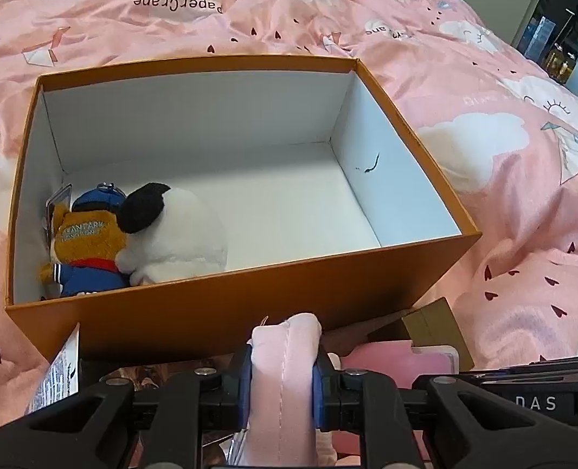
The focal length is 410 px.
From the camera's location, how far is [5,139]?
30.8 centimetres

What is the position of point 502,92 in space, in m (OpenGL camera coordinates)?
(0.301, 0.206, -0.493)

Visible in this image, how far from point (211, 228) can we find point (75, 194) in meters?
0.166

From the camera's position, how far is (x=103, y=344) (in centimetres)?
21.7

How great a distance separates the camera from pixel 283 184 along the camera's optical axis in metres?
0.402

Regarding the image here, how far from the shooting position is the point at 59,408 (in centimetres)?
7.5

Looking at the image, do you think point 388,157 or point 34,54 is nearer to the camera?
point 388,157

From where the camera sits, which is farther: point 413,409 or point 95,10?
point 95,10

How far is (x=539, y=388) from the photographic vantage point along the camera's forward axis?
142 millimetres

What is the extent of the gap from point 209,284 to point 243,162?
0.232 m

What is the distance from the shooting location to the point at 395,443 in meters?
0.067

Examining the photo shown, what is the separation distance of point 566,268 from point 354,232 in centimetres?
20.9

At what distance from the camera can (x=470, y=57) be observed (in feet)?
2.628

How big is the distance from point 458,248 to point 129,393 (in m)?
0.242

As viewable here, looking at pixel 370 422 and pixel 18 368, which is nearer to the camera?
pixel 370 422

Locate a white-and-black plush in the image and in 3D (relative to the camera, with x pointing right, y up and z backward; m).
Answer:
(173,234), at (-0.074, 0.001, -0.253)

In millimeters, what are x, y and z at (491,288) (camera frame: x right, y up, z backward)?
(175, -45, -318)

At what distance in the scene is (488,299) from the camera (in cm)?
30.7

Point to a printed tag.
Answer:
(59, 375)

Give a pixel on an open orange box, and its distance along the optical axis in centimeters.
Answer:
(184, 320), 22.2 centimeters
